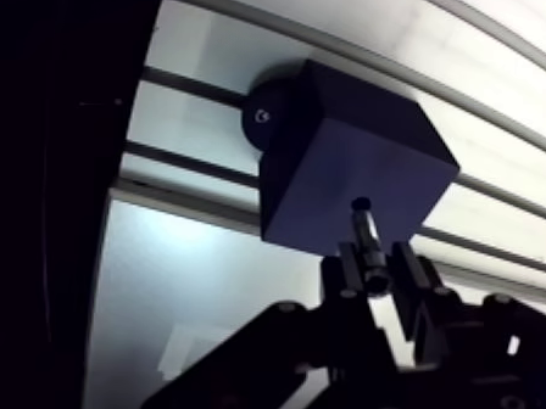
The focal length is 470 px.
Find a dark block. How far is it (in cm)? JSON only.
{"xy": [357, 147], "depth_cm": 20.3}
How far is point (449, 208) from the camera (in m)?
0.322
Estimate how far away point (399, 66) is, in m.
0.255
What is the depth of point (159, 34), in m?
0.227
